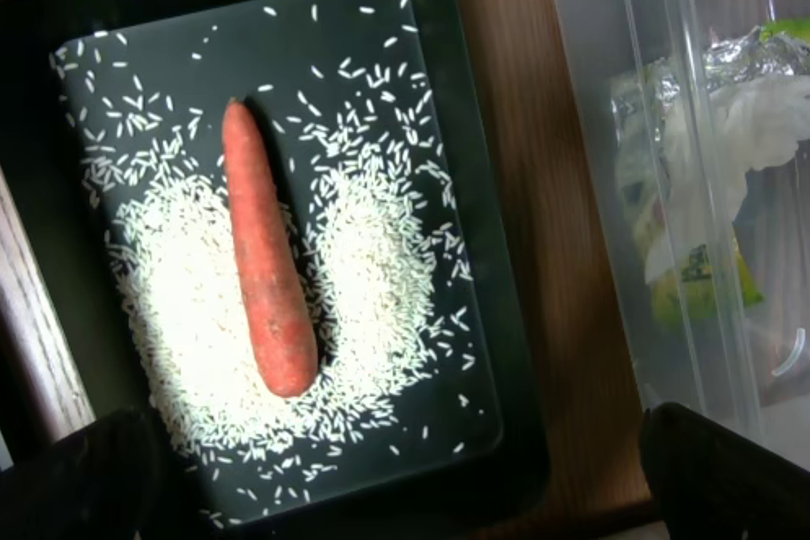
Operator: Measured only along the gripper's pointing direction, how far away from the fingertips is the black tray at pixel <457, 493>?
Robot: The forward distance from the fingertips along the approach axis to the black tray at pixel <457, 493> is 12.1 cm.
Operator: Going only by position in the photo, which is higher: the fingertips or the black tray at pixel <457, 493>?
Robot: The fingertips are higher in the photo.
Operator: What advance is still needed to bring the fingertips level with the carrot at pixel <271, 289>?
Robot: Along the gripper's pointing direction, the carrot at pixel <271, 289> lies ahead of the fingertips by 13.5 cm.
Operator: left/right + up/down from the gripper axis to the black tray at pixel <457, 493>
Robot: The sideways and vertical offset from the gripper's axis to the black tray at pixel <457, 493> is 3.5 cm right and 16.5 cm down.
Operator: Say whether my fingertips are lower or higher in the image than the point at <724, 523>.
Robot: In the image, the fingertips appear higher than the point at <724, 523>.
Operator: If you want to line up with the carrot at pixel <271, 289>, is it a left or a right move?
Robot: To line up with the carrot at pixel <271, 289>, the gripper must shift left.
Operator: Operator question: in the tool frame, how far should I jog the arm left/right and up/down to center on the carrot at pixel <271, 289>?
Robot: The sideways and vertical offset from the gripper's axis to the carrot at pixel <271, 289> is 5.4 cm left and 5.0 cm down.
